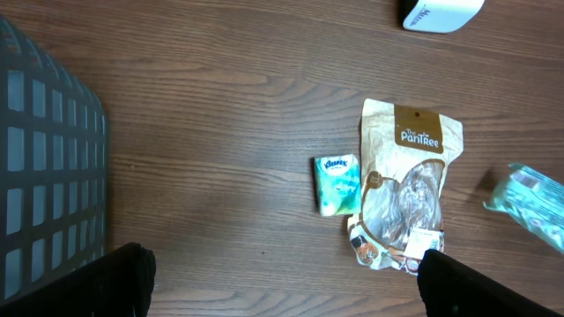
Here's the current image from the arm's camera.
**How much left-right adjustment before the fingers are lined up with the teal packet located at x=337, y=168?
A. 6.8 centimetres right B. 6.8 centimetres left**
A. 6.8 centimetres right

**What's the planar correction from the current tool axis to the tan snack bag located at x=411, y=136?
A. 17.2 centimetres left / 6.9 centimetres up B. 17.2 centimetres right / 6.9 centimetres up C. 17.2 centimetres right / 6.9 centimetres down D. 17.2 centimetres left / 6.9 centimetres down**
C. 17.2 centimetres right / 6.9 centimetres down

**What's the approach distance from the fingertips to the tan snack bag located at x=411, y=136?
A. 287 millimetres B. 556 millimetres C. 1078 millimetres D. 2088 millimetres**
A. 287 millimetres

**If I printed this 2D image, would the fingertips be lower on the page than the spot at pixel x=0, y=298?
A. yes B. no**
B. no

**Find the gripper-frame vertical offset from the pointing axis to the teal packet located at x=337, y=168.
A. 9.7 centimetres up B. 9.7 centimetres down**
B. 9.7 centimetres down

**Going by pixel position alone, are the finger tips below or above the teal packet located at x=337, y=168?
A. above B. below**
B. below

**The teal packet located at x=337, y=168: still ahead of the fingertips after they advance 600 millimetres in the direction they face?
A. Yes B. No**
B. No

